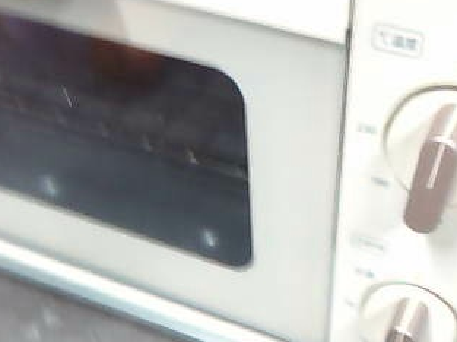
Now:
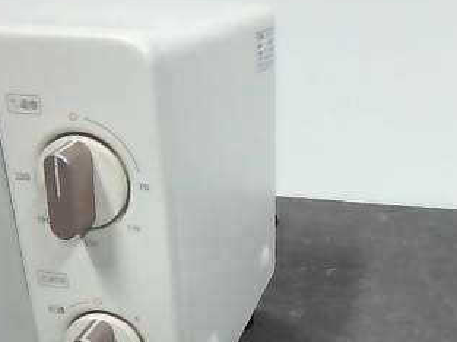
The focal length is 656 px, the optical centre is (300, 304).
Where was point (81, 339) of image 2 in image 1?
[399, 329]
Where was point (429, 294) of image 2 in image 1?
out of view
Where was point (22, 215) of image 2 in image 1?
[352, 171]
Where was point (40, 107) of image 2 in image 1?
[420, 49]
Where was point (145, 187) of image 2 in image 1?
out of view
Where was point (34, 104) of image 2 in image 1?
[413, 43]
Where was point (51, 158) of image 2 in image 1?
[437, 143]
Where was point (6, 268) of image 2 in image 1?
[312, 216]
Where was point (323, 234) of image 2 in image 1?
out of view
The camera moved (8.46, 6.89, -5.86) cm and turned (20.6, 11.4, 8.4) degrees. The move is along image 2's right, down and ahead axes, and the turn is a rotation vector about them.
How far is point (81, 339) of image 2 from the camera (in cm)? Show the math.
In image 1: (399, 329)
Lens distortion: small
Without the rotation = (399, 329) rotated by (-20.6, -11.4, -8.4) degrees = (290, 571)
Parallax in y = 571 - 339 = 232 px
Pixels from centre = 571 - 304 = 267 px
Depth = (focal length * move down - pixels from centre * move ahead) / parallax = (656 * 6.89 - 267 * (-5.86)) / 232 = (4519.84 - (-1564.62)) / 232 = 6084.46 / 232 = 26.2 cm
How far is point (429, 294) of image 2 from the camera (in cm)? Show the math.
In image 1: out of view, so can't triangulate
Depth ≈ 52.5 cm
